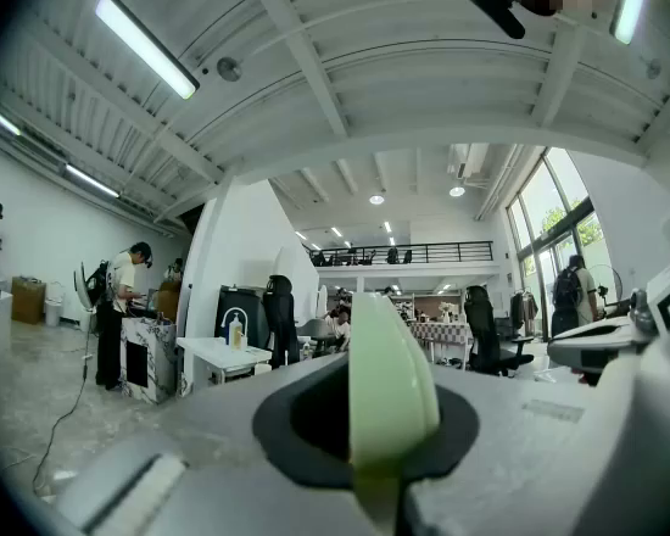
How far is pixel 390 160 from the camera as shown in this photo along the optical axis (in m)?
5.344

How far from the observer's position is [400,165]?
5.469 metres

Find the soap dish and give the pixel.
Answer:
[389, 390]

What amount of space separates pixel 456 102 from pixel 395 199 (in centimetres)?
625.6

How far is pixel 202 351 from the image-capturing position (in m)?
1.136

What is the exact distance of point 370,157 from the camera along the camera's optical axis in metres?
5.515

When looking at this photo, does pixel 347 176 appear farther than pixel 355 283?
No

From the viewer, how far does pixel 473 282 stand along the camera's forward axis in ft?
20.188

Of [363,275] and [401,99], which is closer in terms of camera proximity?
[401,99]

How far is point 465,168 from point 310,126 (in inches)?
190.72

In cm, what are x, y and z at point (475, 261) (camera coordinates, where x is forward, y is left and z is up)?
(524.9, -479.8, 19.1)

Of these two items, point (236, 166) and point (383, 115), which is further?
point (236, 166)

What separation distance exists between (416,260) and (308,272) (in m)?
3.944

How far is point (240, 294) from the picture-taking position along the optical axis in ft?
6.074

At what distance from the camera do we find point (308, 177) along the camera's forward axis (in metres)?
6.436

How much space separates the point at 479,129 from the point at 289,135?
1.800 m

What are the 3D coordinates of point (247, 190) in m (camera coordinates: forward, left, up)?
(2.323, 1.222, 1.054)

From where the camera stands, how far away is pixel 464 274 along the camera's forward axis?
535.0cm
